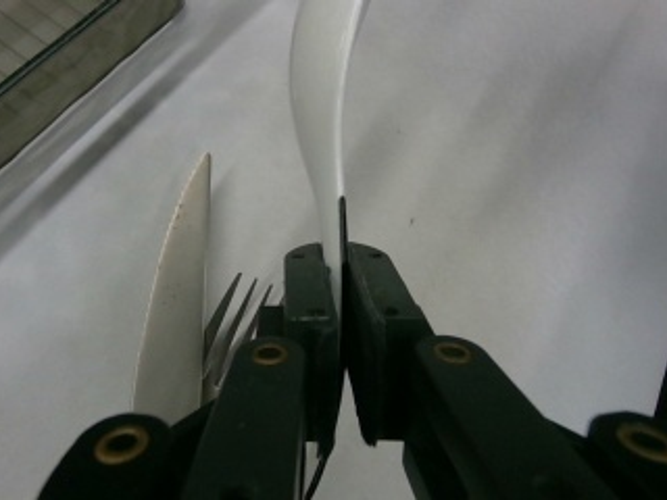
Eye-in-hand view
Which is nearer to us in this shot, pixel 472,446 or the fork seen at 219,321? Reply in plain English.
Looking at pixel 472,446 and the fork seen at 219,321, the camera sits closer to pixel 472,446.
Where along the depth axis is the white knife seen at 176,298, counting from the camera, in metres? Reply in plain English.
Measured from the camera, the white knife seen at 176,298 is 0.141m away.
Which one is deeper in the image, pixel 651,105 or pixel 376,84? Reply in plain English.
Comparing how far pixel 376,84 and pixel 651,105 are from the camera, the farther is pixel 651,105.
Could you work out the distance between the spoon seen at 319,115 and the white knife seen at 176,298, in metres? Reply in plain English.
The segment joining the spoon seen at 319,115 and the white knife seen at 176,298 has a length of 0.080m.
